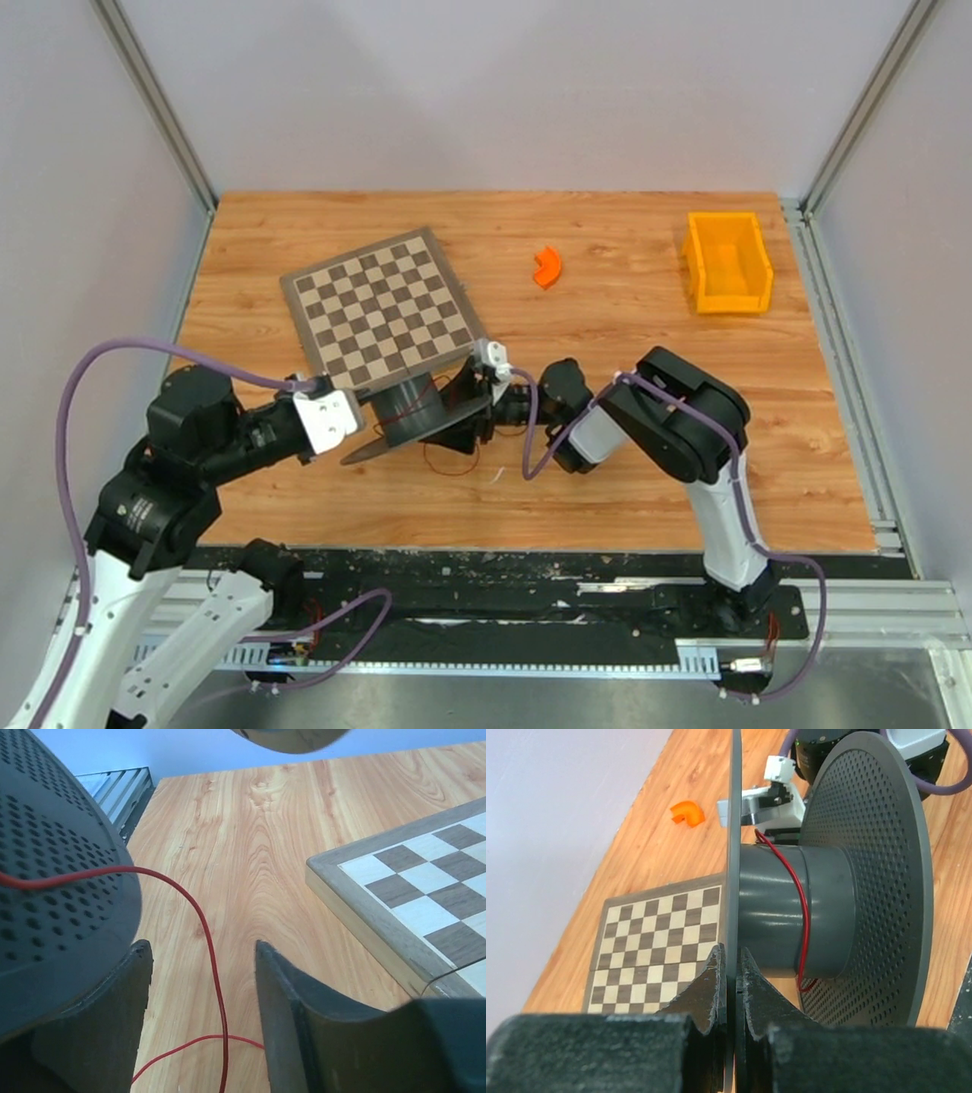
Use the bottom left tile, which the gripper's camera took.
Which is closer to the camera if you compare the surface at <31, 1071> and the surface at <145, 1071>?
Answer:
The surface at <31, 1071>.
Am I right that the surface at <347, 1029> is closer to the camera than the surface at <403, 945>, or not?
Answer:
Yep.
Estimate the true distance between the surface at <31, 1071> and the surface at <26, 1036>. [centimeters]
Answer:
Approx. 1.1 cm.
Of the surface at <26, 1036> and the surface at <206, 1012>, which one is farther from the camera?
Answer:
The surface at <206, 1012>.
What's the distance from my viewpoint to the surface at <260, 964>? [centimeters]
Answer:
Approx. 11.7 cm.
